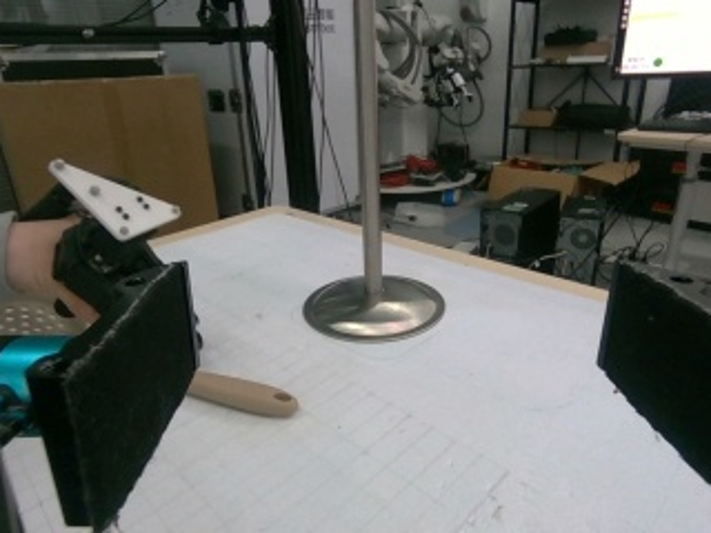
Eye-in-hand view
In camera coordinates, point 1,363 has a depth of 0.07 m.
In camera coordinates, point 527,449 has a depth of 0.32 m.
In camera coordinates, point 143,225 has a depth of 0.35 m.
In camera coordinates, point 96,72 has a depth of 1.95 m.
